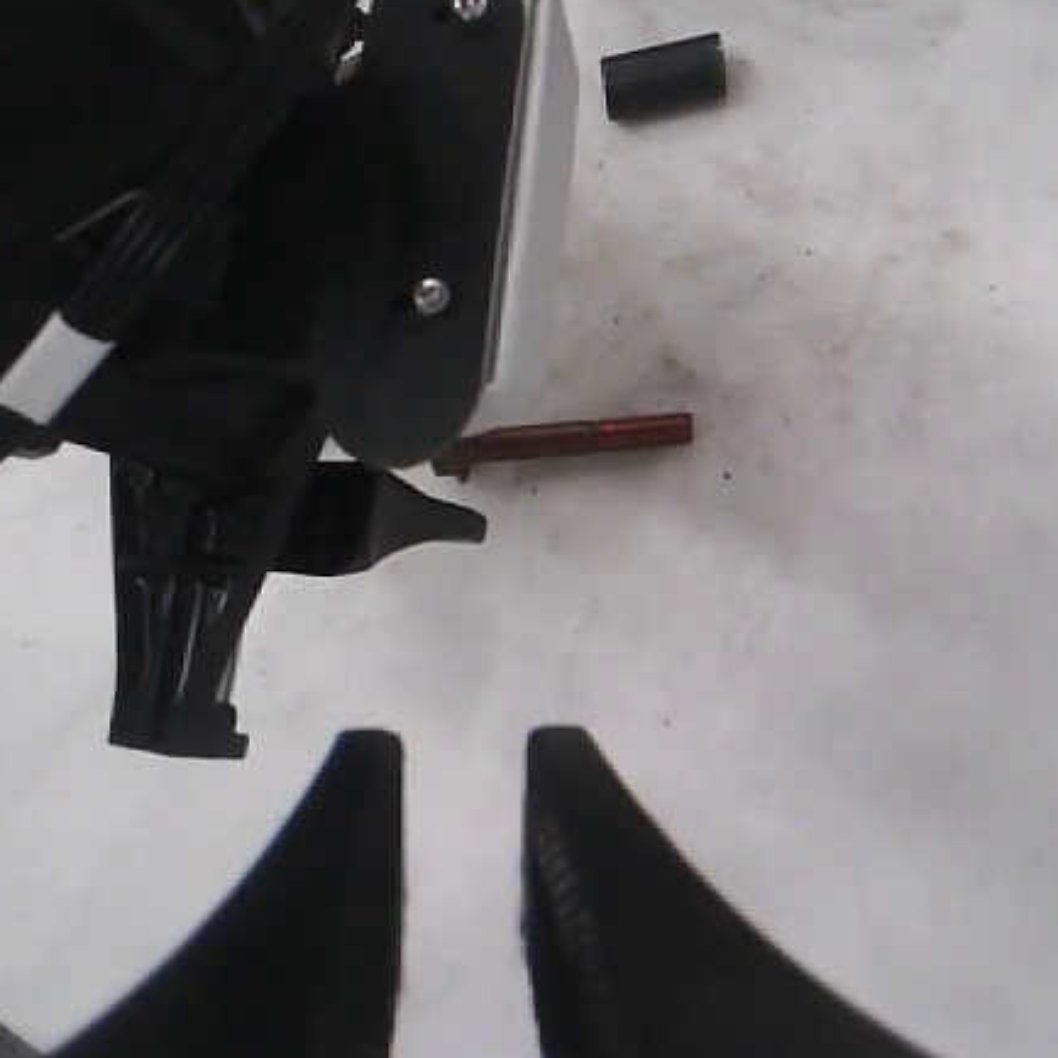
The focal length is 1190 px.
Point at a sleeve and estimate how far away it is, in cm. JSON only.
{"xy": [663, 76], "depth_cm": 33.5}
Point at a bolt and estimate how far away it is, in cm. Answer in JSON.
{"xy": [560, 445], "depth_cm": 33.2}
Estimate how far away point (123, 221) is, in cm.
16.6
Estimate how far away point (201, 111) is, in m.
0.152
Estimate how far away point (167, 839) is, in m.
0.355
